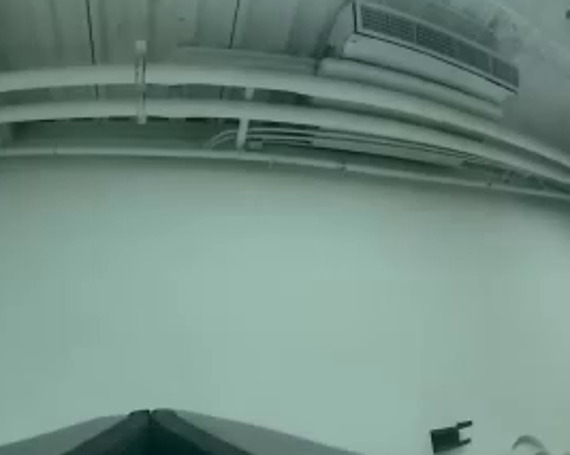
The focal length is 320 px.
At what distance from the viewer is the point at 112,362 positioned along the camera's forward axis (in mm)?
1013

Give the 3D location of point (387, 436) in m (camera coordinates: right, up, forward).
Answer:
(0.479, -0.829, 1.265)

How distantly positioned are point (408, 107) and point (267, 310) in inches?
54.14

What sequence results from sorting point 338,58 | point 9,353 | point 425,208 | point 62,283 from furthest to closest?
point 425,208, point 338,58, point 62,283, point 9,353

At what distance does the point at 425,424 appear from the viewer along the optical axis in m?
1.363

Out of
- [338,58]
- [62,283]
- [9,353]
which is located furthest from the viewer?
[338,58]

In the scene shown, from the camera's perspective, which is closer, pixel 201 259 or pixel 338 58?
pixel 201 259

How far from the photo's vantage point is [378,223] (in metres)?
2.005

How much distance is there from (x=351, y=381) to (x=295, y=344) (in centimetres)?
28.3

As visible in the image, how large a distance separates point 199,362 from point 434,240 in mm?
1610

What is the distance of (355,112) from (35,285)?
6.227ft

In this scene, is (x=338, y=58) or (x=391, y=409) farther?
(x=338, y=58)

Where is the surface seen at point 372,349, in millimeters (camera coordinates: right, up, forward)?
(412, -528, 1479)

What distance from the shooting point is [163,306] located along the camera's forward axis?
1.226 metres

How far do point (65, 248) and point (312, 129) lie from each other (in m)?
1.566

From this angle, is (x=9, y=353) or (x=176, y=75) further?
(x=176, y=75)

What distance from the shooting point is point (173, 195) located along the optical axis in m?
1.611

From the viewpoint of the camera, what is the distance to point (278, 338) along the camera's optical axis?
4.396 ft

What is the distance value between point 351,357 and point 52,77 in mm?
1835

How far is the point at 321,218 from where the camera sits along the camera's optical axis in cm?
185.8

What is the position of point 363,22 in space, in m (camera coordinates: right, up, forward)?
(0.464, 1.020, 1.610)

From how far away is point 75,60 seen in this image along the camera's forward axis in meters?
1.465

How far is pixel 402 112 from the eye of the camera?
192.1cm
